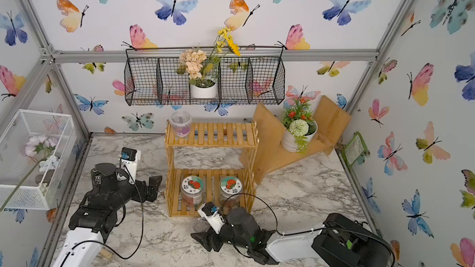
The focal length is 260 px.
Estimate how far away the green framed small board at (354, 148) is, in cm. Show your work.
Edges: (344, 158), (364, 139)
Real size: about 12.0 cm
Apparent size = sqrt((364 - 344)^2 + (158 - 139)^2) = 28 px
Depth = focal length * real size / apparent size = 260 * 12.0 / 28 = 111.4 cm
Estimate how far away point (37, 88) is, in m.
0.86
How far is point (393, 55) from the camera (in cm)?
92.7
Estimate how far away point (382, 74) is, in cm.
97.3
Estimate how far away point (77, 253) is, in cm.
49.0
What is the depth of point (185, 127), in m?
0.80
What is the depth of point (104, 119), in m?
1.21
